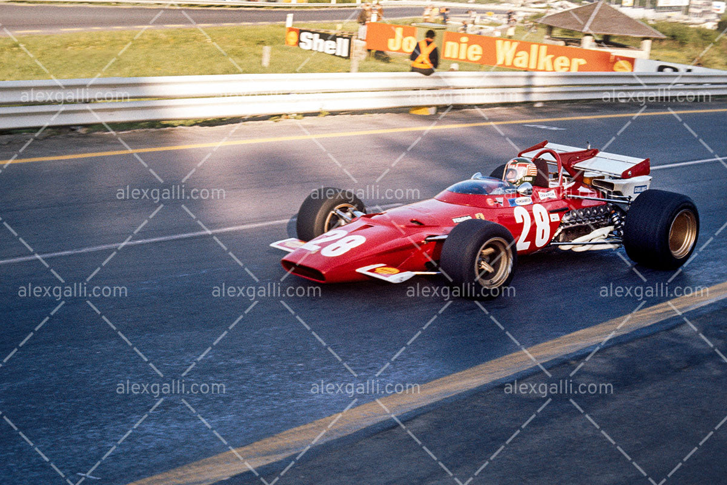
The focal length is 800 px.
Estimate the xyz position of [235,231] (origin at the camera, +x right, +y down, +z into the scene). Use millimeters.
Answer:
(-1297, -107, 8148)

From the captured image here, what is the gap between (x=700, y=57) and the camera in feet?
115

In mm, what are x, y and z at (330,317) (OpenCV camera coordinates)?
(-245, 556, 5980)

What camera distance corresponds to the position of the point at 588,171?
8508 millimetres

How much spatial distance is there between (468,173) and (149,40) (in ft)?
48.9

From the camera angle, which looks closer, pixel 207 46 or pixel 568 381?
pixel 568 381

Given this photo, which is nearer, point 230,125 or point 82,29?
point 230,125

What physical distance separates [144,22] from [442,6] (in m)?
13.2

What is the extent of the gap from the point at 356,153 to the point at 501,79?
6270 millimetres

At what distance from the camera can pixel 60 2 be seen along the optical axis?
97.3 feet

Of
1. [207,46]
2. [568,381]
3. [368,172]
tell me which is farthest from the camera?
[207,46]

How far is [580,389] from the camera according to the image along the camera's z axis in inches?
191

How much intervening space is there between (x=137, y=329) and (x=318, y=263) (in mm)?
1501

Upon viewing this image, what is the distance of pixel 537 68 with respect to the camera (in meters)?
24.3

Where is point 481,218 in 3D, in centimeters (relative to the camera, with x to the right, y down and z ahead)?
(104, -21, 704)

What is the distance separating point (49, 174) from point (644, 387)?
7525 millimetres

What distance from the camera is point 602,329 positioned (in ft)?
19.6

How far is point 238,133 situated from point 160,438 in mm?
8977

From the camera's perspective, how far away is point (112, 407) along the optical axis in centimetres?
445

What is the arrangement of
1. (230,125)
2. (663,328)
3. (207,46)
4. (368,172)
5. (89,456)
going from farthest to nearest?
(207,46) → (230,125) → (368,172) → (663,328) → (89,456)

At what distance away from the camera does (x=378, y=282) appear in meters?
6.78

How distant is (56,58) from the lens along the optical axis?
19.6 m

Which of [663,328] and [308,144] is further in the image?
[308,144]
